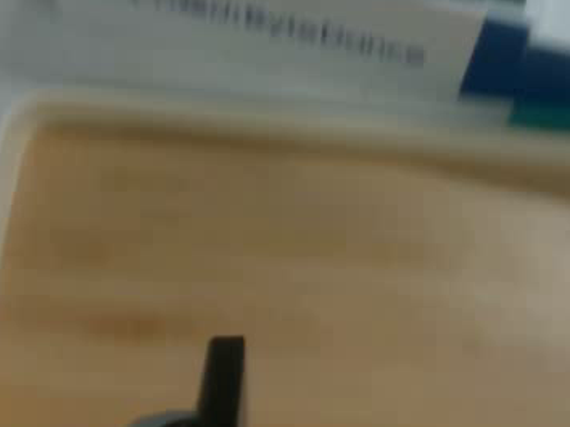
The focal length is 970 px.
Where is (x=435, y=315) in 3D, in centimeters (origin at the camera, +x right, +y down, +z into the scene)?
(6.0, 4.1, 39.1)

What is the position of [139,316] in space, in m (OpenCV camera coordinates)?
(-0.058, 0.041, 0.393)

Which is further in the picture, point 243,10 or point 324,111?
point 324,111

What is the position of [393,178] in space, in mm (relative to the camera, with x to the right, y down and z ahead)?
(46, -15, 409)

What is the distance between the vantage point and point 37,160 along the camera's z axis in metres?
0.414

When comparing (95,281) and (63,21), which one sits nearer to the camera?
(95,281)

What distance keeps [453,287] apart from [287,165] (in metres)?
0.086

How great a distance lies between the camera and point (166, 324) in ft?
1.285

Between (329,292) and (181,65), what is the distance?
12.2cm

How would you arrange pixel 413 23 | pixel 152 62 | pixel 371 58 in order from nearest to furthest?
1. pixel 413 23
2. pixel 371 58
3. pixel 152 62

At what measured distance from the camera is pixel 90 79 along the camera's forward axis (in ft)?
1.403

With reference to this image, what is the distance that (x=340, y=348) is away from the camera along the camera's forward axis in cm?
38.7

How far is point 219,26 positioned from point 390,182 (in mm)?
97

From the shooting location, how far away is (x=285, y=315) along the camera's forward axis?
0.392 m

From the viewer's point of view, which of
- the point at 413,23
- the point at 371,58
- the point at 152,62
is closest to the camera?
the point at 413,23

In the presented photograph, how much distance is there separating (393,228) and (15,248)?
15.6 centimetres

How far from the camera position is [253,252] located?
1.314 ft

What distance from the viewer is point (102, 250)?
0.402 m

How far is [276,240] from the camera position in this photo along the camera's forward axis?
402mm

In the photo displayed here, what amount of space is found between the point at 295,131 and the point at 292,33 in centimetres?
4.3

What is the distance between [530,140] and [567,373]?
0.313 ft

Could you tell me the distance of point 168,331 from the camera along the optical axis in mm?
391

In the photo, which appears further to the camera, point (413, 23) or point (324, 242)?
point (324, 242)
